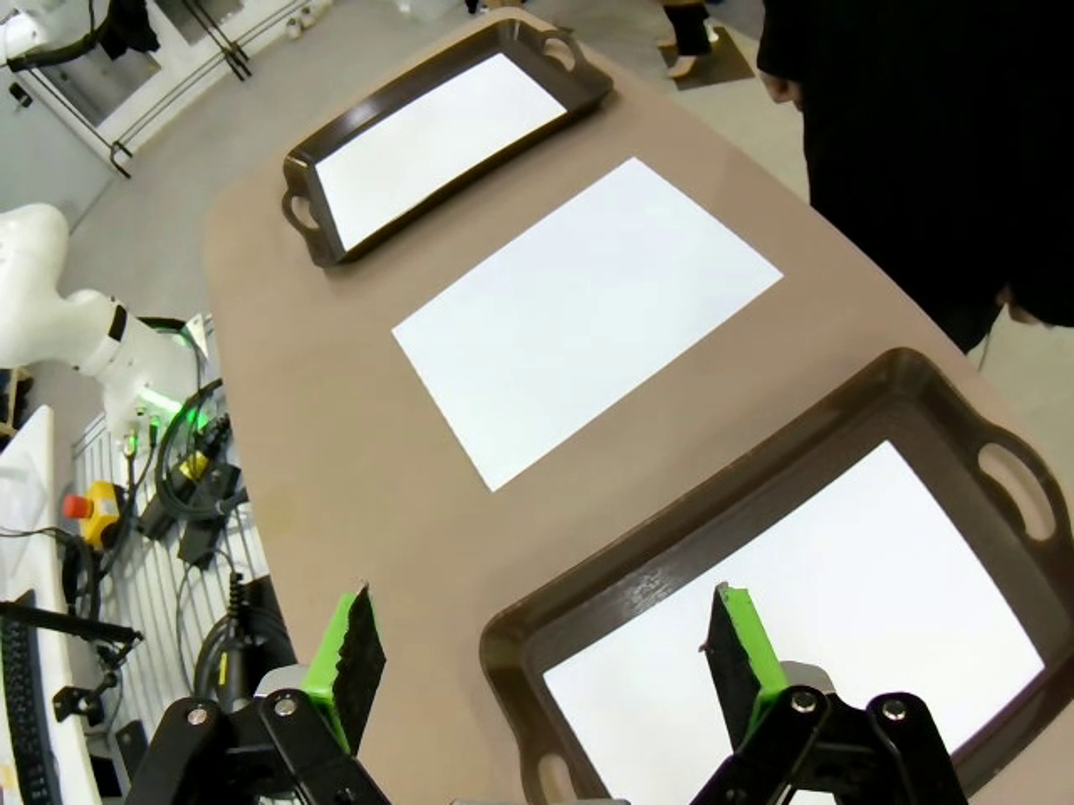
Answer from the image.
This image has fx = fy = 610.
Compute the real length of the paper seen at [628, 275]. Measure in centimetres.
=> 30
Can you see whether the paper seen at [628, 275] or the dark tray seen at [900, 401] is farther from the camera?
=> paper
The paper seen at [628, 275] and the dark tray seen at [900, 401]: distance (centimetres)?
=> 25
